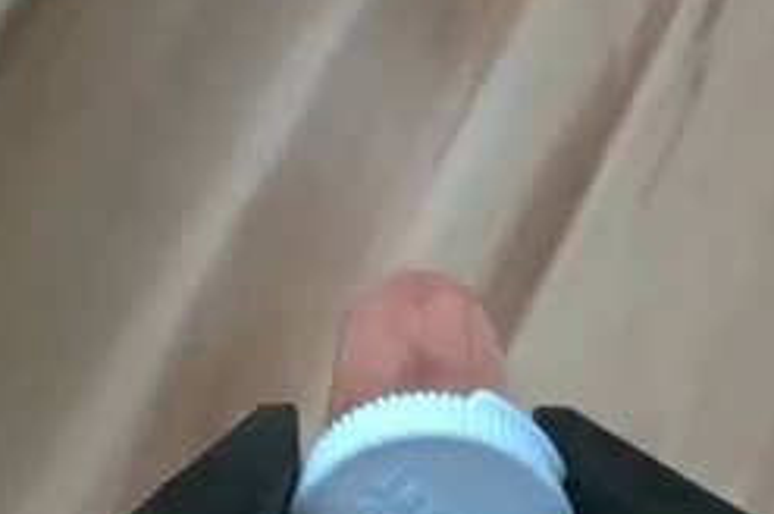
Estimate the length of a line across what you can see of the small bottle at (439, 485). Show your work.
Physical size: about 2.3 cm
Edges: (296, 485), (562, 485)
Size in the image = 562 - 296 = 266 px
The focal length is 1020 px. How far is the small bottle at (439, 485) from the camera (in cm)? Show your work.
Distance = focal length * physical size / size in the image = 1020 * 2.3 / 266 = 8.8 cm
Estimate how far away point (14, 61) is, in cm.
28.7
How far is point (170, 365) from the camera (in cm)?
30.4
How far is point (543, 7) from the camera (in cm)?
32.9
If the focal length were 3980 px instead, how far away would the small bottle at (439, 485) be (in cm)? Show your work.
Distance = focal length * physical size / size in the image = 3980 * 2.3 / 266 = 34.4 cm
